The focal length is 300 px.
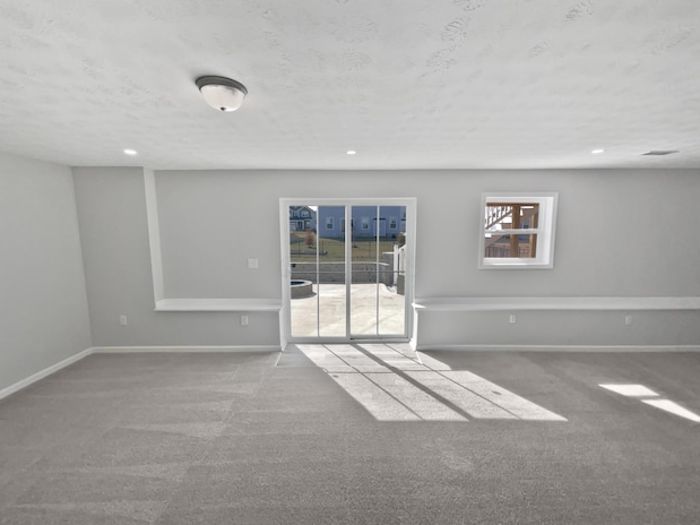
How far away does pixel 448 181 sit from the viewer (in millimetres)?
4032

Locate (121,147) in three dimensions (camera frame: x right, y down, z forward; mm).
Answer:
(-2204, -1104, 2867)

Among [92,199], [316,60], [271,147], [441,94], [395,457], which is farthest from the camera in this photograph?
[92,199]

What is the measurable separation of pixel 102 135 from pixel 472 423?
3.95 meters

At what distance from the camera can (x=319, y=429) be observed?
2.45 metres

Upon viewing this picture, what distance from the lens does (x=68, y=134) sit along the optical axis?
95.4 inches

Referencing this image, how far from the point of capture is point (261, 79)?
1.55m

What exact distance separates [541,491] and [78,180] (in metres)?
5.55

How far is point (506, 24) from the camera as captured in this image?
45.2 inches

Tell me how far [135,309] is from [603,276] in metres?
6.38

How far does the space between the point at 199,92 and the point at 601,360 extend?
5048mm

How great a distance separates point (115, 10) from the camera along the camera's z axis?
107 cm

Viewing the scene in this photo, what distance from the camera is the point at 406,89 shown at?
168 centimetres

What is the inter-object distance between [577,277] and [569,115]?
9.43 feet

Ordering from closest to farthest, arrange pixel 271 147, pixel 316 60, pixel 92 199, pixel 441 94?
pixel 316 60 < pixel 441 94 < pixel 271 147 < pixel 92 199

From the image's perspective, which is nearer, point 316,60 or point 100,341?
point 316,60

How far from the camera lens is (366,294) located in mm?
4338

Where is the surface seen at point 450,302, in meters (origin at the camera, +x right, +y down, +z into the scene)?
(1.43, 0.58, 4.19)

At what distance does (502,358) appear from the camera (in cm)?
380

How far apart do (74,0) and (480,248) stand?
13.8ft

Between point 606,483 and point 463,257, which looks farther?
point 463,257

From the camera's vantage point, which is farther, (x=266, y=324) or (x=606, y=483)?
(x=266, y=324)

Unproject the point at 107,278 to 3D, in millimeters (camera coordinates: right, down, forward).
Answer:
(-3183, 221, 3886)
